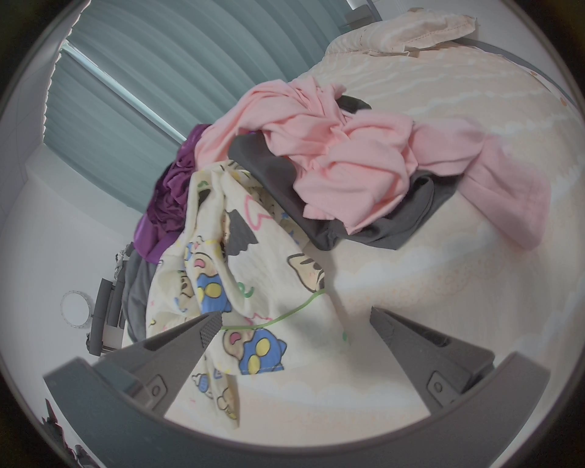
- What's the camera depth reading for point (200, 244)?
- 122 mm
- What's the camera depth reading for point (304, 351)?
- 93 mm
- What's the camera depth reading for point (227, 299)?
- 110 mm
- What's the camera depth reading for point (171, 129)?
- 1024 mm
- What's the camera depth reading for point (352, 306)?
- 93 mm
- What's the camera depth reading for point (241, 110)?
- 144 mm
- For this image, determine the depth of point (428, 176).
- 76 mm
